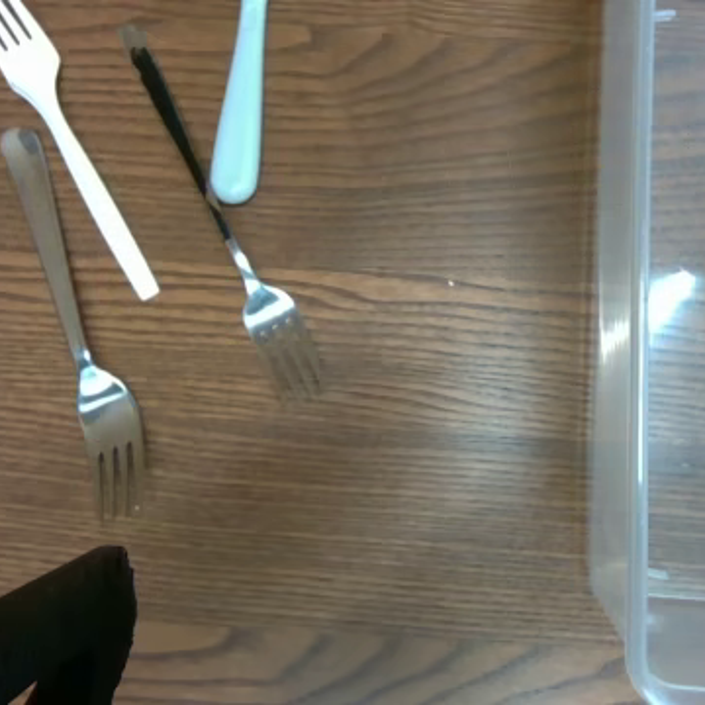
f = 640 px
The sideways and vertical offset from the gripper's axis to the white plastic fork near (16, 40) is 20.6cm left and 7.5cm up.
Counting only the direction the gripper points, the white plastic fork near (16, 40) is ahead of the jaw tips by 26.6cm.
